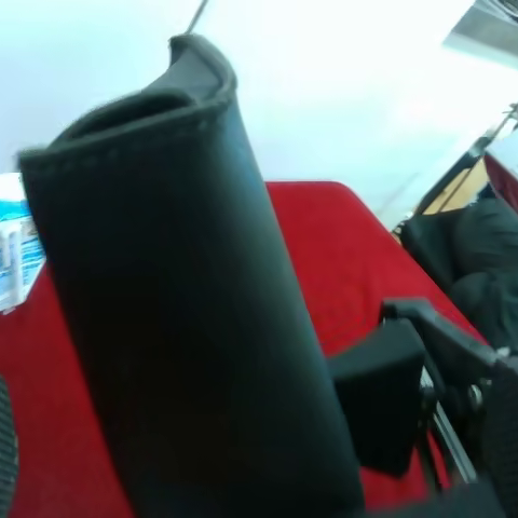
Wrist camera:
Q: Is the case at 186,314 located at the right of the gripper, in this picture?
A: Nope.
